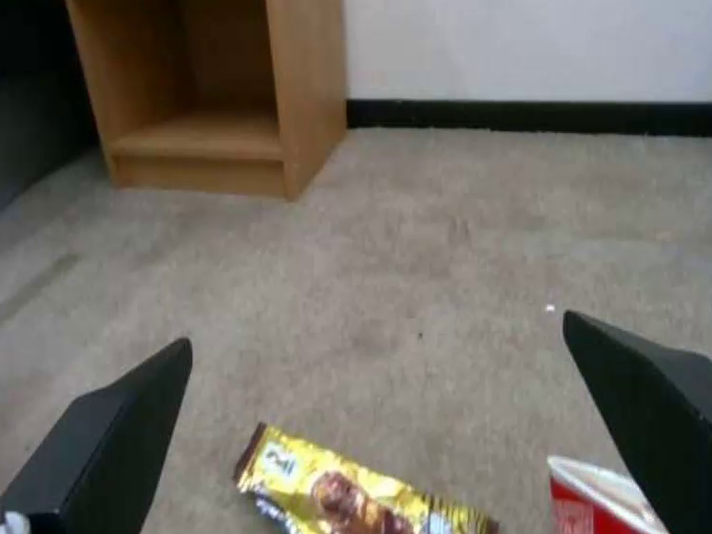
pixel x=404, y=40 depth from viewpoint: 97.6 centimetres
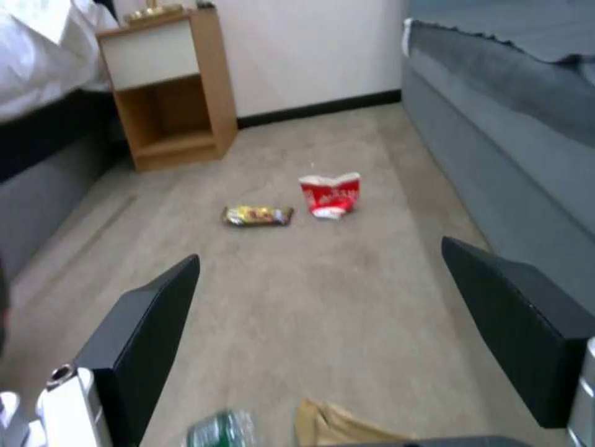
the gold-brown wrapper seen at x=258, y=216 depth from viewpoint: 85.8 centimetres
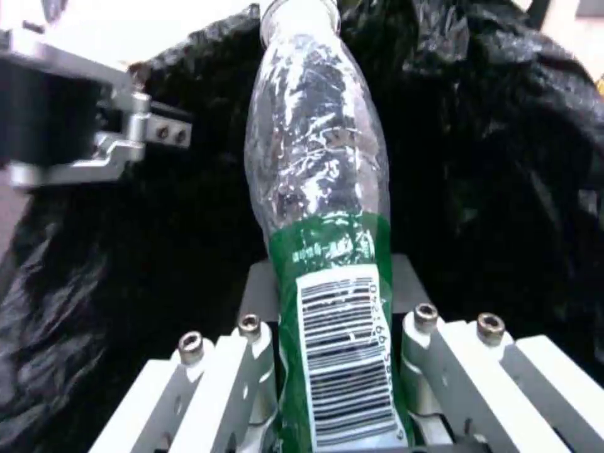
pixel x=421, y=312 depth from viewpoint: 9.1 centimetres
